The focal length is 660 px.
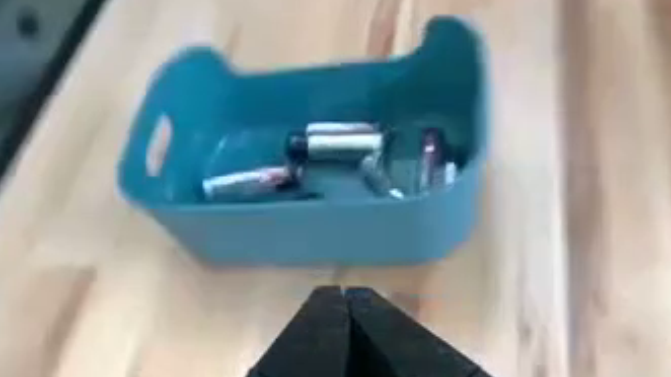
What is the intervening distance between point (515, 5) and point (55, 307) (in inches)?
11.89

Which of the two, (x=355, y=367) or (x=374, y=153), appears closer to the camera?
(x=355, y=367)

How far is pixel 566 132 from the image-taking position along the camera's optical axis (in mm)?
321

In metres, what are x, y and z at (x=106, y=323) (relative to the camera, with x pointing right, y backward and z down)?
(-0.111, -0.310, 0.065)

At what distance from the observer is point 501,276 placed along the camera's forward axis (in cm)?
28.1

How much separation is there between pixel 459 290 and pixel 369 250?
4.1 cm

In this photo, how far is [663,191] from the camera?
0.290 meters

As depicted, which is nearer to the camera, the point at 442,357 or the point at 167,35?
the point at 442,357

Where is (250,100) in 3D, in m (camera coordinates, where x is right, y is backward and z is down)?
(-0.046, -0.349, -0.047)

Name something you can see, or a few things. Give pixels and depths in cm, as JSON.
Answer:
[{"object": "batteries", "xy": [337, 163], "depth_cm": 33.8}]

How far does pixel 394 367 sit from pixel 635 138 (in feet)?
0.888

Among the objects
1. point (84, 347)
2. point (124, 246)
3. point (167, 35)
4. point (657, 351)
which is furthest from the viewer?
point (167, 35)

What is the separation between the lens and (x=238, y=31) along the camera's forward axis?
43.5 cm

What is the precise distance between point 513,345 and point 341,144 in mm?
127

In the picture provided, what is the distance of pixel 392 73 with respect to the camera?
32.5 cm

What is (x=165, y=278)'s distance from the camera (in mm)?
319

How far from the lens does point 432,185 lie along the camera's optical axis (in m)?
0.312

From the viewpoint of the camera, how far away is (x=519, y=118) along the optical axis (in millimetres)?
333
